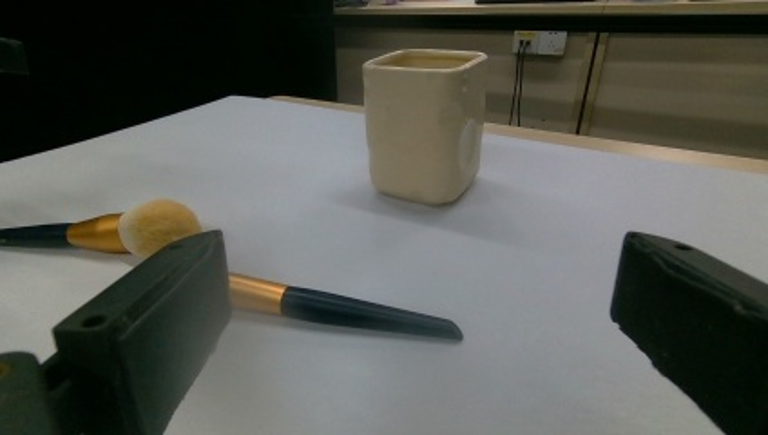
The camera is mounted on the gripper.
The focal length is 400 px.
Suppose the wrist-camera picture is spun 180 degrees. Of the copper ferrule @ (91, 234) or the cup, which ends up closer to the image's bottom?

The cup

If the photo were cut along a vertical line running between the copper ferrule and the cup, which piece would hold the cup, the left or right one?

Right

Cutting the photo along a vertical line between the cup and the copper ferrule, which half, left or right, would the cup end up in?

Right

